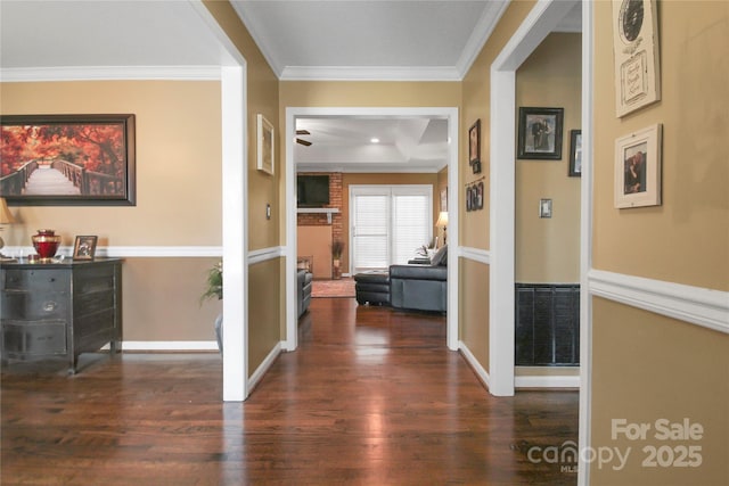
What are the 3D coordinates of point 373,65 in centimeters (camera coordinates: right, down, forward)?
(8, -159, 334)

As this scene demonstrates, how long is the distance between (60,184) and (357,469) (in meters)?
3.53

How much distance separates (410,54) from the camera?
10.3ft

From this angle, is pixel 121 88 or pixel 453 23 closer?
pixel 453 23

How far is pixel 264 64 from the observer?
2.99 meters

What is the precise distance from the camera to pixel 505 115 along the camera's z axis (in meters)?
2.51

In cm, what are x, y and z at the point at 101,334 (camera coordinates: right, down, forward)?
(-223, 77, 316)

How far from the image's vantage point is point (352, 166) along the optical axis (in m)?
8.54

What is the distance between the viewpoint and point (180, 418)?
220cm

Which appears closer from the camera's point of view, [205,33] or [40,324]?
[205,33]

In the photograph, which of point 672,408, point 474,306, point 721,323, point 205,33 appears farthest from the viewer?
point 474,306

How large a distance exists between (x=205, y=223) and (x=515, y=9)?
2909 millimetres

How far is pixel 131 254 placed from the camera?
3404 millimetres

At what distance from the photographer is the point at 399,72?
135 inches

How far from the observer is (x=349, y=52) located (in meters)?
3.11

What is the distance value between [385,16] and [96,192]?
2915 mm

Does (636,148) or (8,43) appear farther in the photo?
(8,43)

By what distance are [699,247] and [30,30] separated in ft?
13.1

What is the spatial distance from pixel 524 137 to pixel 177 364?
3227 mm

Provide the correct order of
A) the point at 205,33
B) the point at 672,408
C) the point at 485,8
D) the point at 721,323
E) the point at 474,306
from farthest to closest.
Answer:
the point at 474,306 → the point at 485,8 → the point at 205,33 → the point at 672,408 → the point at 721,323

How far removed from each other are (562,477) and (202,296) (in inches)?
117

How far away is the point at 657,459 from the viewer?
3.58ft

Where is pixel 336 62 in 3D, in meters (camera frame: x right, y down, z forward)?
(-0.25, -1.60, 3.29)
